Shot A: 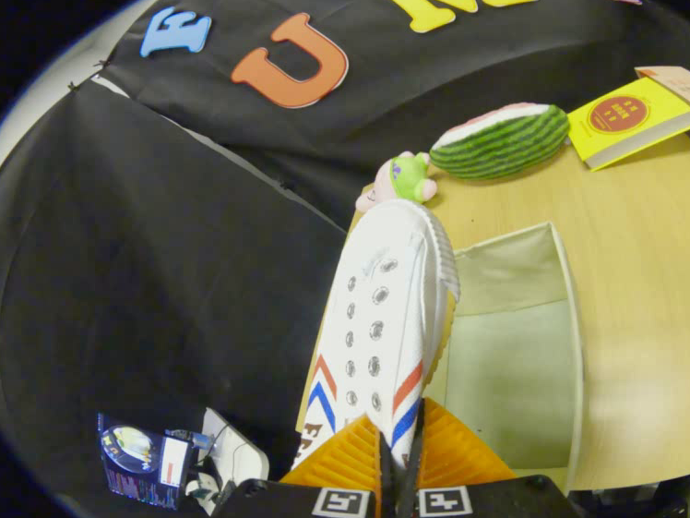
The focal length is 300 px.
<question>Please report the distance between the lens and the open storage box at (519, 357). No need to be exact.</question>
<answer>34 cm</answer>
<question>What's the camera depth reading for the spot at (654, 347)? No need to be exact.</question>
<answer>20 cm</answer>
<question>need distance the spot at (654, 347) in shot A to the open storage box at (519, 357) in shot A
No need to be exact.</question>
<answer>19 cm</answer>
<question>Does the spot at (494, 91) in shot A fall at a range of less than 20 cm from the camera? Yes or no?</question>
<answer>no</answer>
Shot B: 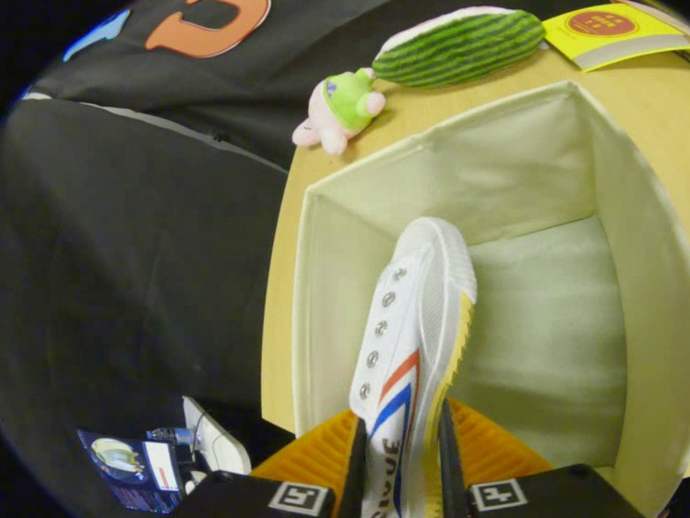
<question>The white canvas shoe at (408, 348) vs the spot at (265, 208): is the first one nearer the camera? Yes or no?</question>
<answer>yes</answer>
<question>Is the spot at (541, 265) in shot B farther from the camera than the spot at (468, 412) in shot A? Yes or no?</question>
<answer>no</answer>
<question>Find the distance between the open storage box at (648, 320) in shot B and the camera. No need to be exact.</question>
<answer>10 cm</answer>
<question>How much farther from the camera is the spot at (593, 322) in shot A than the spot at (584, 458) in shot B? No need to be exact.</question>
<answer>14 cm</answer>
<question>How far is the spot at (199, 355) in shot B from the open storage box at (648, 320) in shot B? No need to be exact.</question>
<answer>109 cm</answer>
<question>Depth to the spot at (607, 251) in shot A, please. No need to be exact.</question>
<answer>32 cm</answer>
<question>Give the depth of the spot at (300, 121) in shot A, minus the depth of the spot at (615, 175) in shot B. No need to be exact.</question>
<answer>78 cm</answer>
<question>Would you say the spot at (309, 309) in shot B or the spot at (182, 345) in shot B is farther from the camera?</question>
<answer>the spot at (182, 345) in shot B</answer>
